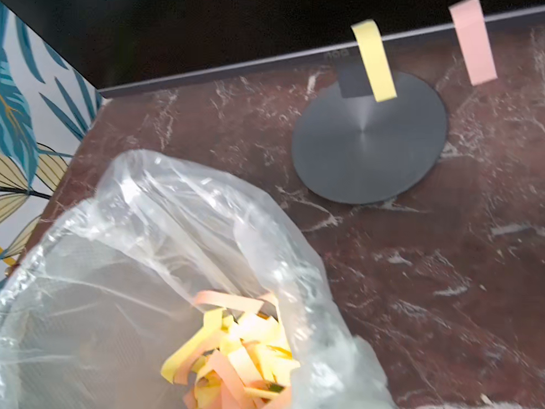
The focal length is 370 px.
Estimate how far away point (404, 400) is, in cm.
37.3
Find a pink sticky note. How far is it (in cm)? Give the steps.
Pixel: (468, 18)
Opposite edges: (463, 0), (486, 81)
Apparent span = √((486 - 463)² + (81 - 0)²) = 84 px
True span ≈ 7.2 cm
Depth = focal length · true span / apparent span = 370 · 7.2 / 84 = 31.7 cm
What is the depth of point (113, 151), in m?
0.72
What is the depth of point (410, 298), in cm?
40.8
